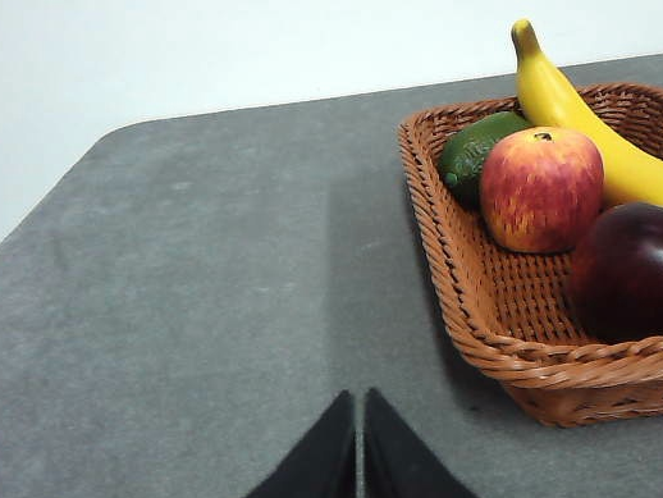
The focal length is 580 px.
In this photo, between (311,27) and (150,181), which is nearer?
(150,181)

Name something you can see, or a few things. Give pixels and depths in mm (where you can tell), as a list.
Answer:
- green fruit [479, 154]: 374 mm
- dark grey table [173, 319]: 358 mm
- wicker basket [607, 374]: 196 mm
- apple [542, 190]: 311 mm
- banana [607, 151]
- plum [645, 270]: 239 mm

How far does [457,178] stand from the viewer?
1.245 ft

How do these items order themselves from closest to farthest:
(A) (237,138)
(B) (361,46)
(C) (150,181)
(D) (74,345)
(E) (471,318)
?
1. (E) (471,318)
2. (D) (74,345)
3. (C) (150,181)
4. (A) (237,138)
5. (B) (361,46)

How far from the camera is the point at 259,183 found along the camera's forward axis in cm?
51.9

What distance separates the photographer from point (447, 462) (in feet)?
0.791

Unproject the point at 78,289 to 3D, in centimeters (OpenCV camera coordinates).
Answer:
(-17.0, 2.8, 40.3)

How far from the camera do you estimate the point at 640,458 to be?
22.9cm

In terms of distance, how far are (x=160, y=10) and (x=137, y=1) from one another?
0.98 inches

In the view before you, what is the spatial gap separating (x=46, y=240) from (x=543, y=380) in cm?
41.2

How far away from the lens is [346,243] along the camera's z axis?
0.408 meters

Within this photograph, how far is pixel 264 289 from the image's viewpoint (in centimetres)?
37.3

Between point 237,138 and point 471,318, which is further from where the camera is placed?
point 237,138

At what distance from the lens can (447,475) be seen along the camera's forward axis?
8.5cm

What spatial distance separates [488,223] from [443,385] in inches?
4.58

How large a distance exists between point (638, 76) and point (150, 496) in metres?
0.635

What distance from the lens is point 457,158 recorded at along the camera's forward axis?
38.0 centimetres

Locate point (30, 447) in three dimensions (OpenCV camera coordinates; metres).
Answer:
(-0.144, 0.095, 0.285)
